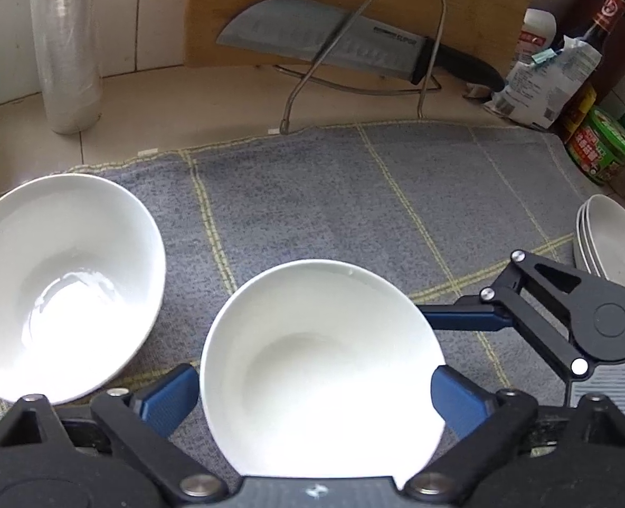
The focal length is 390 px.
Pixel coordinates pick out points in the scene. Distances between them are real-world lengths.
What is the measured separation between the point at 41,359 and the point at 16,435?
0.120 meters

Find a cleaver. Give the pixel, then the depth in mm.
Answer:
(321, 40), 269 mm

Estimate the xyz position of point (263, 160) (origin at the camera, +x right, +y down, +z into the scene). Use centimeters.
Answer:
(-3.7, -7.0, 28.7)

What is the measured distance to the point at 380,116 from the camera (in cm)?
36.1

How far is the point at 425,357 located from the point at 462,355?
0.317 ft

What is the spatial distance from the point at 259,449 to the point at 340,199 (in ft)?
0.637

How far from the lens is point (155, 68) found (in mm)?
321

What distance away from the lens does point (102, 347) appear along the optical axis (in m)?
0.181

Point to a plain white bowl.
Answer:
(321, 370)

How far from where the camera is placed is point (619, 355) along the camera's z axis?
0.130 m

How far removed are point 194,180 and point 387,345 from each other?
0.166m

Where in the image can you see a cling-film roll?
[68,38]

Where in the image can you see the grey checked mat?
(427, 196)

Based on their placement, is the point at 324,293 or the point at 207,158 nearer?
the point at 324,293

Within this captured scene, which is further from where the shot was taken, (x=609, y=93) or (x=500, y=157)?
(x=609, y=93)

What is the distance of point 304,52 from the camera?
0.274m

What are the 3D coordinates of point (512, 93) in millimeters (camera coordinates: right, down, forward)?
(255, -210, 430)

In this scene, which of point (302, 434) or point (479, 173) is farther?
point (479, 173)

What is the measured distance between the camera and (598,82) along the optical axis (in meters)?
0.456

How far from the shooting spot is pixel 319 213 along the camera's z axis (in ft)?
0.889

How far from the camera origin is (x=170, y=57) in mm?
318
